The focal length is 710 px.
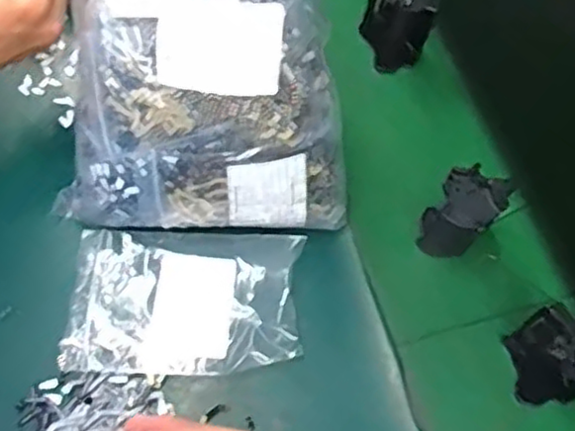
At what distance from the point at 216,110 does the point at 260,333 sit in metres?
0.141

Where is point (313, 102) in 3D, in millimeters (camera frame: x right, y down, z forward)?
(16, -69, 429)

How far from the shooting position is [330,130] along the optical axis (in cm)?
44.1

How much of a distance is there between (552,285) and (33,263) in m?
0.358

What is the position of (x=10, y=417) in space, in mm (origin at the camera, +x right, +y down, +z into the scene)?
(-168, 122, 425)

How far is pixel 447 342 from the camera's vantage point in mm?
466

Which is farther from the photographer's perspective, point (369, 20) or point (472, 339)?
point (369, 20)

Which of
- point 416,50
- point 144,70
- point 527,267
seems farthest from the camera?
point 416,50

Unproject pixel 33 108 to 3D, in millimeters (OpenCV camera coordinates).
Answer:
(-190, -80, 526)

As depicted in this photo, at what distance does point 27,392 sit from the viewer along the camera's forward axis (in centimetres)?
43.1

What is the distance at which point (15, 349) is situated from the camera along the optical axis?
444 mm

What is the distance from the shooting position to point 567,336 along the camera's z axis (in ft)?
1.348

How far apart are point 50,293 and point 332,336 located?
0.185 meters

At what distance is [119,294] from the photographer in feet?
1.502

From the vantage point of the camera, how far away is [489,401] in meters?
0.453

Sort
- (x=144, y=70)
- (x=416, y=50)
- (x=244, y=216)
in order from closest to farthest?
(x=144, y=70) → (x=244, y=216) → (x=416, y=50)

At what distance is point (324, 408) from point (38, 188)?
0.246 metres

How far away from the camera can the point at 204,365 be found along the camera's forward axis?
437 mm

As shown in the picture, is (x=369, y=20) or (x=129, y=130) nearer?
(x=129, y=130)

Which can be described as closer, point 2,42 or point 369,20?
point 2,42

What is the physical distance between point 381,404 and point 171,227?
176 mm

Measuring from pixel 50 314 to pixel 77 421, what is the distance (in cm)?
7.3

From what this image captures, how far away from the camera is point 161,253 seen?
0.472 m
